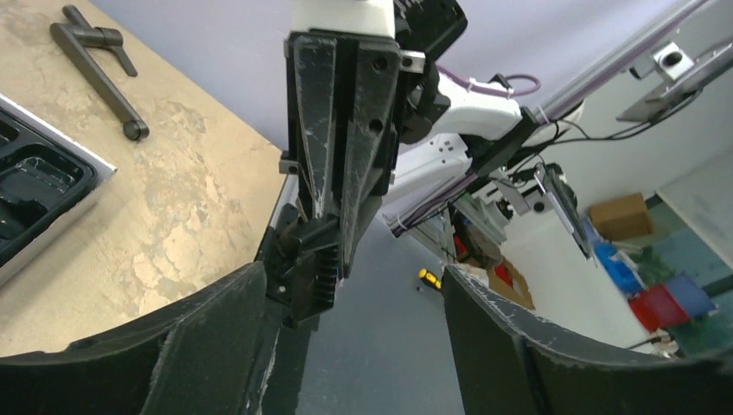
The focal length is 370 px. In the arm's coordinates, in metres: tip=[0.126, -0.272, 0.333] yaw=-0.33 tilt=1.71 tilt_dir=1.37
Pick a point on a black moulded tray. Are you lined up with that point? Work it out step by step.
Black moulded tray: at (47, 177)
Spot straight below the gripper: below the picture
Error right in the picture ≈ -0.170 m
Error up in the picture ≈ 0.202 m
Picture right, in the arm's axes = (cos(yaw), sin(yaw)) = (cos(-0.33), sin(-0.33)) = (0.946, -0.324)
Picture up, in the arm's axes = (-sin(yaw), cos(yaw)) = (0.324, 0.946)
Move = error right × picture right + error up × picture up = -0.170 × (0.946, -0.324) + 0.202 × (0.324, 0.946) = (-0.095, 0.246) m
Target = tip + move = (0.126, -0.272) + (-0.095, 0.246) = (0.031, -0.026) m
Distance to move = √((-0.095)² + 0.246²) = 0.264 m
Lined up (within 0.02 m)? 0.264 ≥ 0.02, so no
